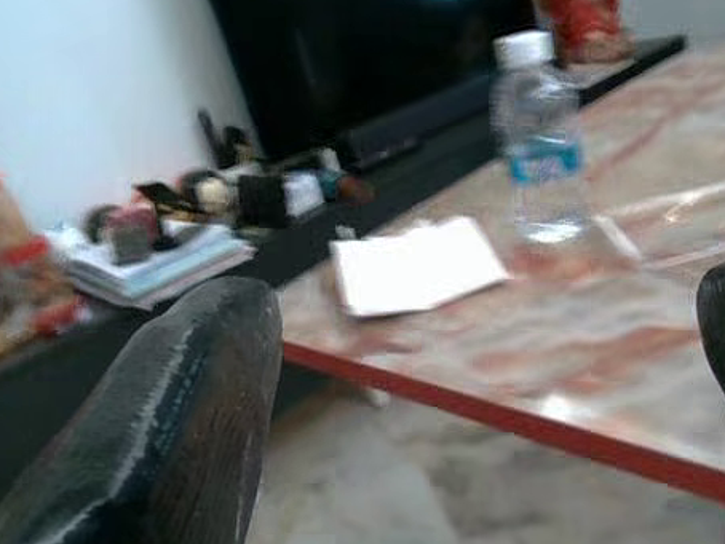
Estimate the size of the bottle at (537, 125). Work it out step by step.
True size ~ 14.7 cm
Edges: (530, 30), (546, 242)
Size in the image = sqrt((546 - 530)**2 + (242 - 30)**2) = 213 px
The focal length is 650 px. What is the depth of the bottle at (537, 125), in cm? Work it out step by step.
Depth = focal length * true size / size in the image = 650 * 14.7 / 213 = 44.9 cm
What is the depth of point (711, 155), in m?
0.554
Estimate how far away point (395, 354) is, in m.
0.403
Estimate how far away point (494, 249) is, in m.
0.501
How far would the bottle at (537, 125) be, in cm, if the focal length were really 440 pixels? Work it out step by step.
Depth = focal length * true size / size in the image = 440 * 14.7 / 213 = 30.4 cm
